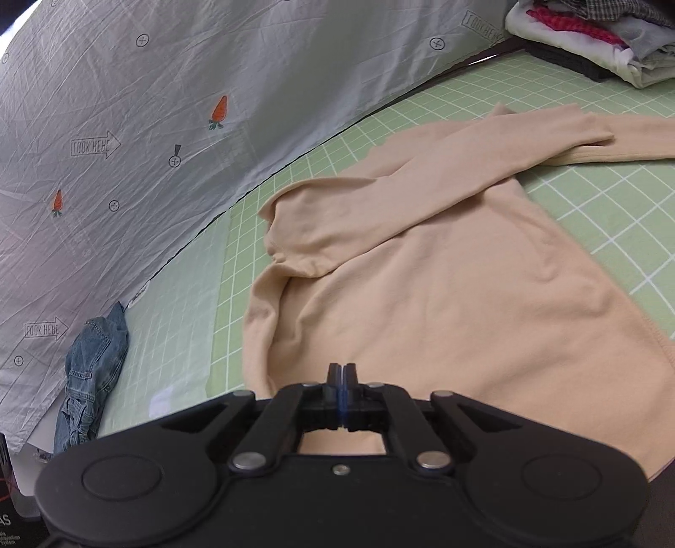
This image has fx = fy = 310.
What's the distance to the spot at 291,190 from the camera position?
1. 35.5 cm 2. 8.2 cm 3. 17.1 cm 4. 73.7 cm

1. 35.5 cm

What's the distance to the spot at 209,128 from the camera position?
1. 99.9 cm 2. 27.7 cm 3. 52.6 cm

3. 52.6 cm

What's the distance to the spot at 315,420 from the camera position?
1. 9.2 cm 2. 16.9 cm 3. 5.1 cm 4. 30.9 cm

1. 9.2 cm

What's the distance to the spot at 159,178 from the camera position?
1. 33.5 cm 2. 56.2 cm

2. 56.2 cm

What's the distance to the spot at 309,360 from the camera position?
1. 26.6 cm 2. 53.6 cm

1. 26.6 cm

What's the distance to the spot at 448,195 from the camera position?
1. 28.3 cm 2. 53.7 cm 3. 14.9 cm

1. 28.3 cm

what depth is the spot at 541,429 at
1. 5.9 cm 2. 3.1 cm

1. 5.9 cm

